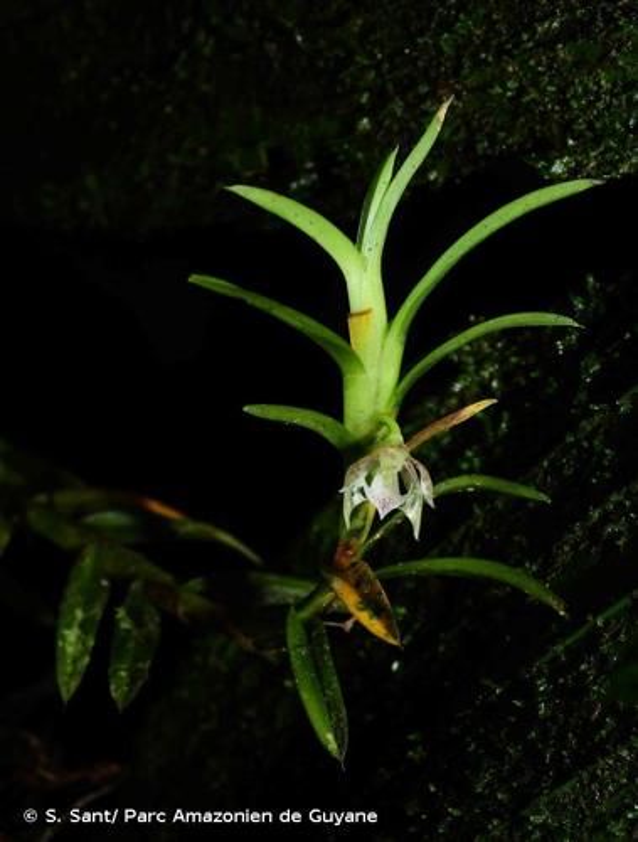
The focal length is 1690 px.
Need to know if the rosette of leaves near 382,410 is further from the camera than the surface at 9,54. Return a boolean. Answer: False
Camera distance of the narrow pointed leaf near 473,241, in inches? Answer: 10.4 in, roughly.
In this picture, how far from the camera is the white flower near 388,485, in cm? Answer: Looks like 26.1 cm.
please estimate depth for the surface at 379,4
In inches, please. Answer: Depth: 12.9 in.
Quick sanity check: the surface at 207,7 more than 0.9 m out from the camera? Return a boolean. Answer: False
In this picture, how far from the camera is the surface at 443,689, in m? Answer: The depth is 0.298 m.
